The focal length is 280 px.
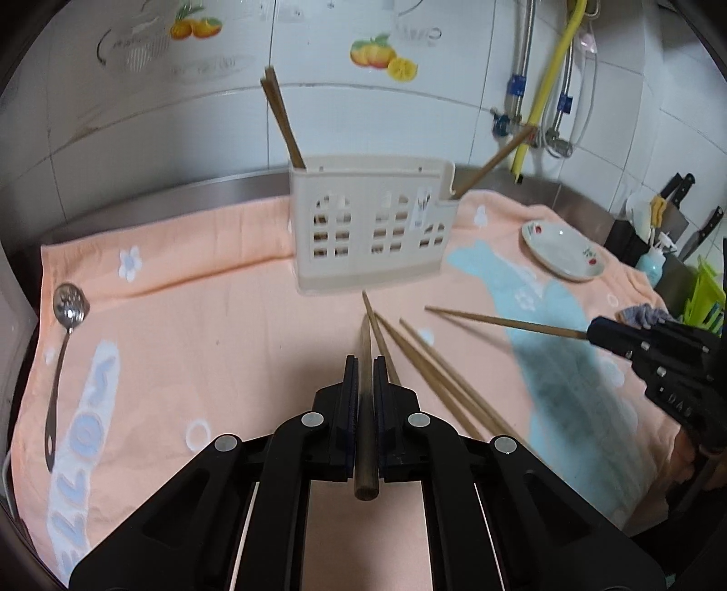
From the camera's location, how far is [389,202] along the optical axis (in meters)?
0.27

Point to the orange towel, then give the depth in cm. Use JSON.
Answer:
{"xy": [205, 328], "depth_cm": 25.9}

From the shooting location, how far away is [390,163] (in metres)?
0.30

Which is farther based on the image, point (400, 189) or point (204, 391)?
point (400, 189)

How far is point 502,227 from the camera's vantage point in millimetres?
483

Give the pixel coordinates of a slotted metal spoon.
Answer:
[64,346]

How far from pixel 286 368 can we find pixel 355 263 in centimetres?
13.3

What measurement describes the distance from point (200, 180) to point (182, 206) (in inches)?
1.61

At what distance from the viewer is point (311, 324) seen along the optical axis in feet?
0.92

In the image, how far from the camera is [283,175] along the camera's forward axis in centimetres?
31.1

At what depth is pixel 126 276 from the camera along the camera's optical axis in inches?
10.50

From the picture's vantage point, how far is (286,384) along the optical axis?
0.739ft

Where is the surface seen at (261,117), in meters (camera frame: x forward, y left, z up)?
(0.275, 0.127, 0.214)

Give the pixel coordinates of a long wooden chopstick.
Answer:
[365,346]

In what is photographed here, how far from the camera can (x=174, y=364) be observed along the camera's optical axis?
21.9cm

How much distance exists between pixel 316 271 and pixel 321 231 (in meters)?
0.05

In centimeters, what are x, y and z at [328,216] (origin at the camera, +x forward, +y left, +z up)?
(25.9, 3.6, 7.3)

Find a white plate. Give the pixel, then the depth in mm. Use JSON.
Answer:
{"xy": [564, 250], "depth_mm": 458}

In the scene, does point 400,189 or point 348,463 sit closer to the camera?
point 348,463

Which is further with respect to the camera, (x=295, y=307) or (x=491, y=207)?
(x=491, y=207)

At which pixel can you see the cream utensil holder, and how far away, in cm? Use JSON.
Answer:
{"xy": [370, 232], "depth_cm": 28.5}

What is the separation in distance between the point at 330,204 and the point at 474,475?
0.24 m
